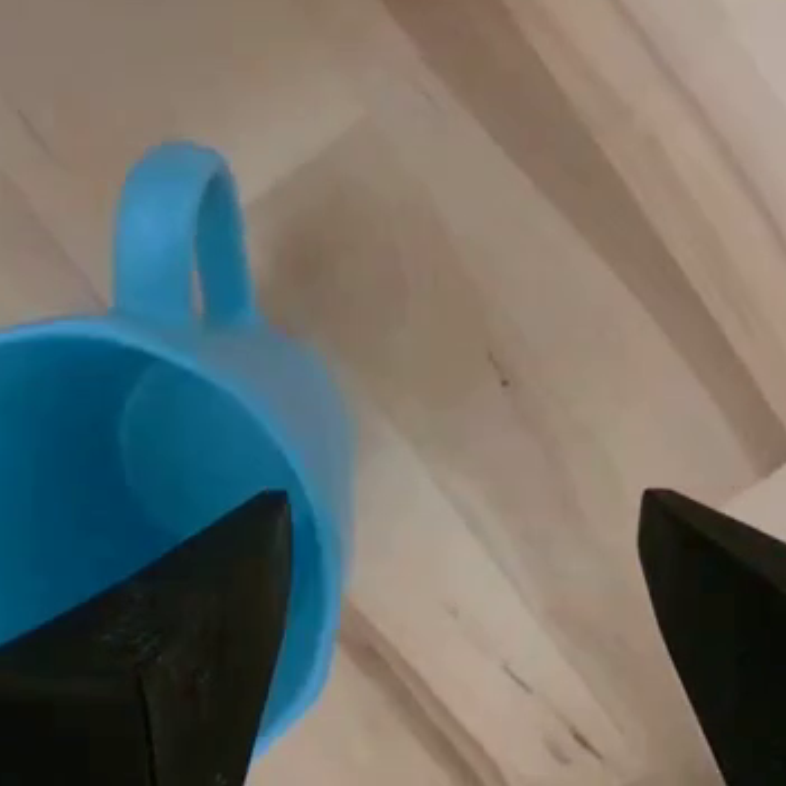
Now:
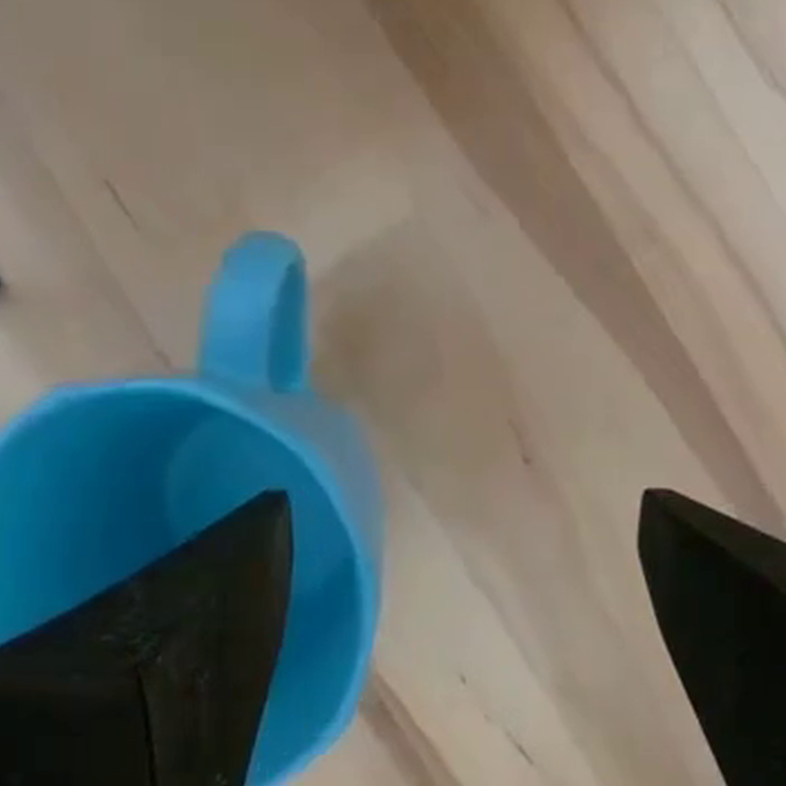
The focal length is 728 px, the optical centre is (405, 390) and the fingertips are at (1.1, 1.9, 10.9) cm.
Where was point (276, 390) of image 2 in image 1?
[212, 326]
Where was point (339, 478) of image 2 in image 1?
[294, 432]
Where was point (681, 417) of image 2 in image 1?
[667, 322]
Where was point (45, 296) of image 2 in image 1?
out of view
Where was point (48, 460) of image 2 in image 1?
out of view
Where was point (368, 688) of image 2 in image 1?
[351, 629]
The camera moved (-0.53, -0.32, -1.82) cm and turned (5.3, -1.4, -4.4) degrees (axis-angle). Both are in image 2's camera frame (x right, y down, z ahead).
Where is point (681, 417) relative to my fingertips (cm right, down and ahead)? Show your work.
In image 1: (667, 322)
Lens distortion: small
Without the rotation = (667, 322) rotated by (-5.3, 1.4, 4.4) degrees = (688, 410)
Parallax in x = 688 - 681 = 7 px, too small to triangulate
Depth by eye ~ 22.5 cm
Right of the camera = (x - centre x) * depth / focal length = (681 - 405) * 22.5 / 728 = 8.5 cm
Down from the camera = (y - centre y) * depth / focal length = (417 - 390) * 22.5 / 728 = 0.8 cm
From the fingertips = (right, down, depth) - fingertips = (8.5, 0.8, 22.5) - (1.1, 1.9, 10.9) = (7.4, -1.1, 11.6) cm
Would the fingertips close on that exact spot? no
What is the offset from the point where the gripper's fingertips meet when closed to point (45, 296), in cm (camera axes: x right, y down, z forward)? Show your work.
In image 1: out of view, so can't triangulate
Depth by eye ~ 23.5 cm
Right of the camera = (x - centre x) * depth / focal length = (45 - 405) * 23.5 / 728 = -11.6 cm
Down from the camera = (y - centre y) * depth / focal length = (296 - 390) * 23.5 / 728 = -3.0 cm
From the fingertips = (right, down, depth) - fingertips = (-11.6, -3.0, 23.5) - (1.1, 1.9, 10.9) = (-12.7, -4.9, 12.6) cm
Would the fingertips close on that exact spot? no
